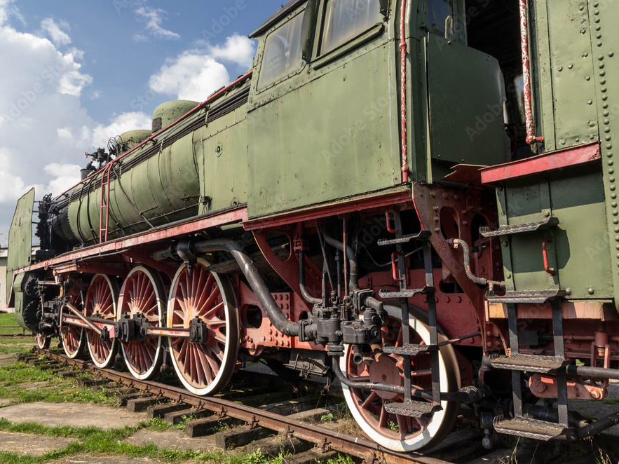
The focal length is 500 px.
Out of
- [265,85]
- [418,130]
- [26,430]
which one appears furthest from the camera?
[26,430]

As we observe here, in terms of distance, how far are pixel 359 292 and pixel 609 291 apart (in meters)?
1.75

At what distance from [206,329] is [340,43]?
3.83 metres

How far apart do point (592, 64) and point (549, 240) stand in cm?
96

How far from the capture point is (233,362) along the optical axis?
5.84 metres

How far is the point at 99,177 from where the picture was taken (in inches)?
402

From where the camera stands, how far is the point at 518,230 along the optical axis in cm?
280

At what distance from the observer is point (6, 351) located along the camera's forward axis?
13.4 meters

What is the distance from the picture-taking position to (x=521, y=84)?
475cm

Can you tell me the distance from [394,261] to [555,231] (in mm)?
1160

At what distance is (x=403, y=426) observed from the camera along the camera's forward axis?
12.9ft

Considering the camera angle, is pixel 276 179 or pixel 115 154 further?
pixel 115 154

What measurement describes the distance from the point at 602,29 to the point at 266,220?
286 centimetres

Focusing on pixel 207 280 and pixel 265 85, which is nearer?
pixel 265 85

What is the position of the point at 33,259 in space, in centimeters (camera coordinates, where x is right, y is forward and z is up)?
(-671, 1212, -67)

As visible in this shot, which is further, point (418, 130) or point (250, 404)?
point (250, 404)

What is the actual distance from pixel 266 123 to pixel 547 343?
2.88 meters

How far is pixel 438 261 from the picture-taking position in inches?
165

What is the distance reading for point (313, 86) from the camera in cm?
398

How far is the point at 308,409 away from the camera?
586cm

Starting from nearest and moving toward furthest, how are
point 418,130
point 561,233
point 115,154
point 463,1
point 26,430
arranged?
point 561,233
point 418,130
point 463,1
point 26,430
point 115,154

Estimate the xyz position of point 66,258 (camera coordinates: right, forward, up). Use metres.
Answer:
(-4.53, 9.29, -0.49)

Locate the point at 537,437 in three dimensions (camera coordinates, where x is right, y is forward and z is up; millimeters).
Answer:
(1200, 2604, -1084)
